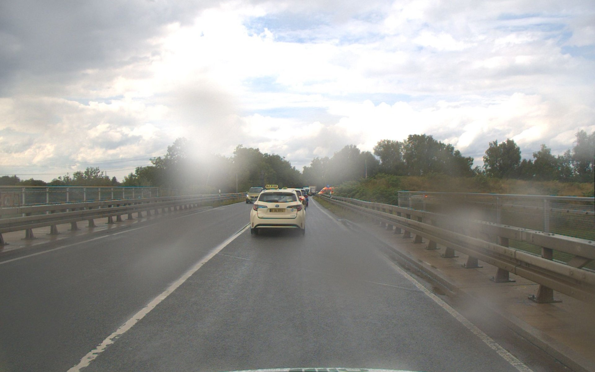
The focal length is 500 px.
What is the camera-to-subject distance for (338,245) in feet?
43.6

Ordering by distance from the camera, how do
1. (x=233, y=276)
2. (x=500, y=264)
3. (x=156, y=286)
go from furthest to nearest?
1. (x=233, y=276)
2. (x=156, y=286)
3. (x=500, y=264)

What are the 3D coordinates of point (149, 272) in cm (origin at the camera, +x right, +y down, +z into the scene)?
(-268, 150, 878)

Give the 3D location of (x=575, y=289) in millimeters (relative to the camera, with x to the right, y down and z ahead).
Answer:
(2867, 1067, 5251)

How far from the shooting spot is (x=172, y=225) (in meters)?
19.6

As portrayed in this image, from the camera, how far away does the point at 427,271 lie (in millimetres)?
9224

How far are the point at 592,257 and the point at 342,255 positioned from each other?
621cm

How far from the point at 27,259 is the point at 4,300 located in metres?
3.99

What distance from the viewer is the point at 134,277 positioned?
826cm

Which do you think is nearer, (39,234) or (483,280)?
(483,280)

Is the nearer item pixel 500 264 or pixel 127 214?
pixel 500 264

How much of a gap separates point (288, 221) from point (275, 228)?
463 mm

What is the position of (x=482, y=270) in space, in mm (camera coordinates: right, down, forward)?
(3081, 1436, 8581)

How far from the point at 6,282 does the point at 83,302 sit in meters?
2.22

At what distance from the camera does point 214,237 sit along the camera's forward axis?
596 inches

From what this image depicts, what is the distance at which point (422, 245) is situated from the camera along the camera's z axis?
12.4 metres

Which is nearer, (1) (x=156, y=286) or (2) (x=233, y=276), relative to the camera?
(1) (x=156, y=286)

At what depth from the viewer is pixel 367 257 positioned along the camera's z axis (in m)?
11.1

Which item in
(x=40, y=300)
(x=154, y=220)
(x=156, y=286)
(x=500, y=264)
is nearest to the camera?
(x=40, y=300)

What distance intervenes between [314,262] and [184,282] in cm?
310

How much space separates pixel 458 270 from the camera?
8.83m

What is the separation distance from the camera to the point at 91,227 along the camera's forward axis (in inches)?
667

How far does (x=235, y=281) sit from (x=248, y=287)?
27.3 inches
